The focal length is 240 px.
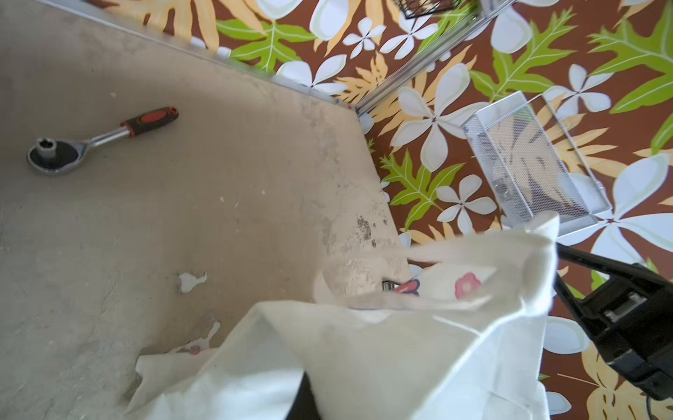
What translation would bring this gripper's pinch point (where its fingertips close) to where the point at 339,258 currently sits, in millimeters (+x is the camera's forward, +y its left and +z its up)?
(384, -10, -48)

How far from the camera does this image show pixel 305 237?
0.430 m

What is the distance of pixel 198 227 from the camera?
304 millimetres

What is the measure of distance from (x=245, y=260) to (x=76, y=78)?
0.888ft

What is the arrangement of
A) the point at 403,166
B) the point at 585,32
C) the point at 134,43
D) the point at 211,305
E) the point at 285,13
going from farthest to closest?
the point at 403,166, the point at 585,32, the point at 285,13, the point at 134,43, the point at 211,305

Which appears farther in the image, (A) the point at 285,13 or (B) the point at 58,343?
(A) the point at 285,13

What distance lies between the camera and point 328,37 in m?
0.496

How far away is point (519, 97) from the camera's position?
47.7 cm

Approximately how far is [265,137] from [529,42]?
2.008 feet

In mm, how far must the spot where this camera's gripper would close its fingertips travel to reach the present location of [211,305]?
253

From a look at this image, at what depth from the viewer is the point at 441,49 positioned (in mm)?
627

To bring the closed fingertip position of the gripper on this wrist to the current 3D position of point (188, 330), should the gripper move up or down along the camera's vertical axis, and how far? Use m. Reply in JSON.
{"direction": "down", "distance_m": 0.081}

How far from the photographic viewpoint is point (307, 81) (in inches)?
23.83

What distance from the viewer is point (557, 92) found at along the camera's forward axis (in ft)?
1.640

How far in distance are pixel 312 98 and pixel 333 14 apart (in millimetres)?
174

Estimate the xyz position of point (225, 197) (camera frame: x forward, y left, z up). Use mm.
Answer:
(344, 158, 12)

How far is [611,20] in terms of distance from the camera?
44.6 centimetres

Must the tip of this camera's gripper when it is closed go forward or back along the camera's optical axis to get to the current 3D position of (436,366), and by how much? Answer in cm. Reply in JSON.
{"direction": "back", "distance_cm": 1.7}

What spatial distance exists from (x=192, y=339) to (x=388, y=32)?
0.650 m

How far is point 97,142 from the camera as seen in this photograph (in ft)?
0.822

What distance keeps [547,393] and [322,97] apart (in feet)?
2.873

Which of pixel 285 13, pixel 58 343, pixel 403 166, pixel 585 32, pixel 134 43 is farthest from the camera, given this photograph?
pixel 403 166

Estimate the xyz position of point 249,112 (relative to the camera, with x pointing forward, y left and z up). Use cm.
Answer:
(42.6, 15.3, 15.9)

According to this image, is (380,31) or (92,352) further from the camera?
(380,31)

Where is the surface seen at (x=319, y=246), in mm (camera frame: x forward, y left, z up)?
(448, 27, -72)

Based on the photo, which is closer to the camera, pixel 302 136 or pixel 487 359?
pixel 487 359

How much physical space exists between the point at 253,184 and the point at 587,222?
2.158ft
